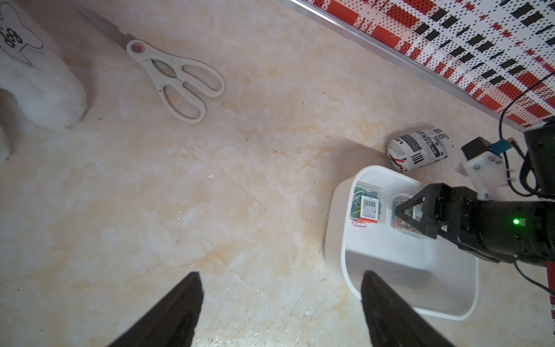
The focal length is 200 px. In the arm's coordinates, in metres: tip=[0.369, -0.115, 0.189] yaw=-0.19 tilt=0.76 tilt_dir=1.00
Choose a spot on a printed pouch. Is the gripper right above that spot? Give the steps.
Printed pouch: pixel (420, 149)
Spot straight below the gripper: (236, 241)
Error right in the picture ≈ 0.308 m
Error up in the picture ≈ 0.140 m
Picture right, in the arm's axes = (cos(yaw), sin(yaw)) = (cos(-0.19), sin(-0.19)) = (0.982, -0.189)
Picture up, in the arm's axes = (-sin(yaw), cos(yaw)) = (0.189, 0.982)
Move = error right * picture right + error up * picture up = 0.308 * (0.982, -0.189) + 0.140 * (0.189, 0.982) = (0.329, 0.079) m
New position = tip + move = (0.369, -0.115) + (0.329, 0.079) = (0.698, -0.036) m
Length of the move = sqrt(0.329^2 + 0.079^2) = 0.338 m
Lined up (within 0.02 m)? 0.338 >= 0.02, so no
